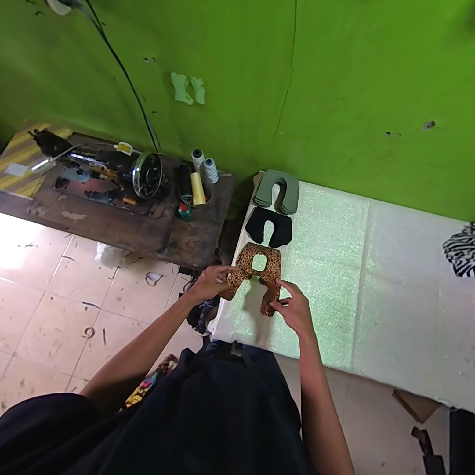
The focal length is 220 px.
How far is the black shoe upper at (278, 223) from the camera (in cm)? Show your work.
Edge pixels: (246, 223), (292, 238)
Real size ≈ 17.2 cm
Size in the image = sqrt((292 - 246)^2 + (238 - 223)^2) = 48 px
Depth = focal length * real size / size in the image = 220 * 17.2 / 48 = 78.8 cm
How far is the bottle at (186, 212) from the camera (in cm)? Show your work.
Edge pixels: (185, 203), (185, 221)
Real size ≈ 6.2 cm
Size in the image = 221 - 203 = 18 px
Depth = focal length * real size / size in the image = 220 * 6.2 / 18 = 75.8 cm
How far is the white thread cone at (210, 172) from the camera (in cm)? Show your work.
Edge pixels: (206, 158), (215, 184)
Real size ≈ 9.7 cm
Size in the image = sqrt((215 - 206)^2 + (184 - 158)^2) = 28 px
Depth = focal length * real size / size in the image = 220 * 9.7 / 28 = 76.2 cm
